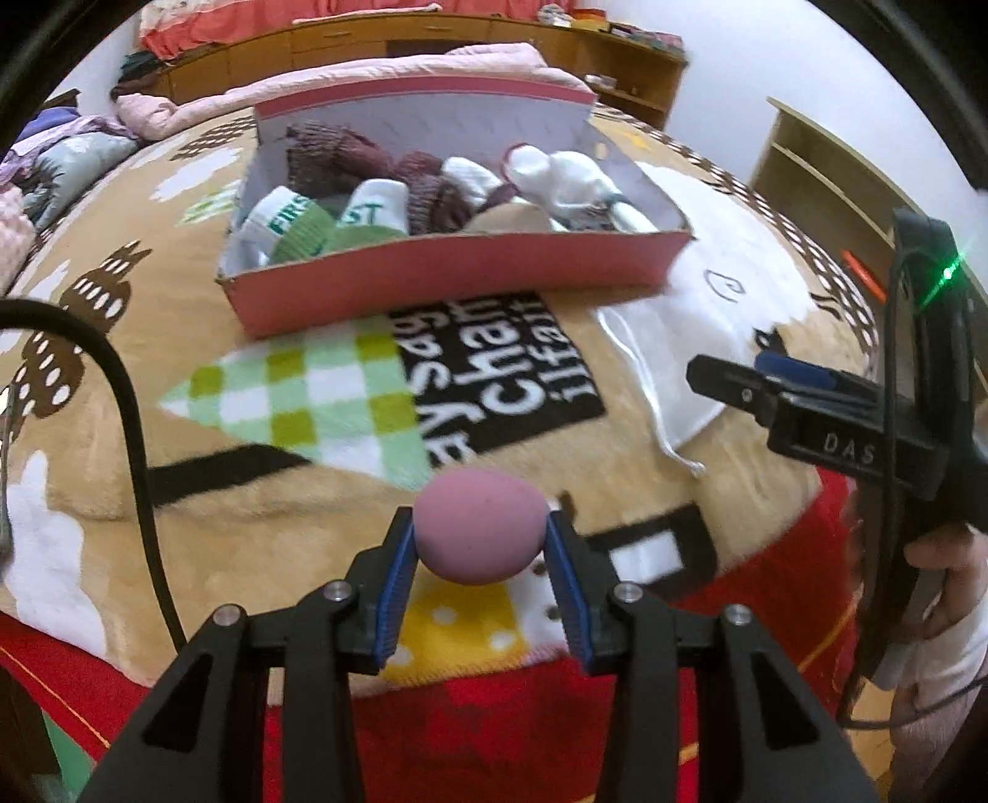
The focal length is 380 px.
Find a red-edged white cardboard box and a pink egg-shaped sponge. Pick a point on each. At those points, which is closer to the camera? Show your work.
Red-edged white cardboard box: pixel (478, 118), depth: about 23.3 cm
Pink egg-shaped sponge: pixel (478, 522), depth: about 10.4 cm
Comparison: 10.4 < 23.3
Closer: pink egg-shaped sponge
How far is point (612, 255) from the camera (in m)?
0.197
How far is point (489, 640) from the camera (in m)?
0.135
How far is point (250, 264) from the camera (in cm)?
18.0
